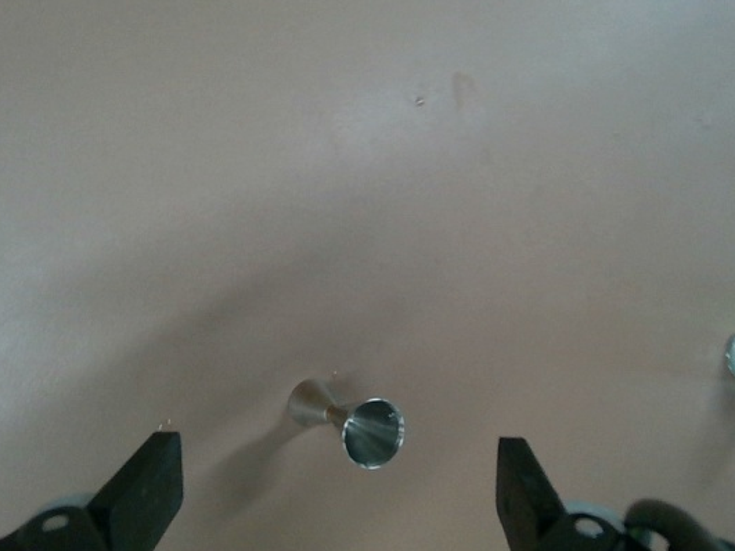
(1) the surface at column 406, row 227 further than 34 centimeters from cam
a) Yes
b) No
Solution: a
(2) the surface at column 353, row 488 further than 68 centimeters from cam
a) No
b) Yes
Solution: a
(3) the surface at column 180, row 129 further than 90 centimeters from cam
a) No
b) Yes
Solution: a
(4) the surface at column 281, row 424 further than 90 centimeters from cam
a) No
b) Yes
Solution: a
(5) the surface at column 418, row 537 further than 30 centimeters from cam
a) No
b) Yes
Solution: b
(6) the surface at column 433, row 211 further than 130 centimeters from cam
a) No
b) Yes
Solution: a
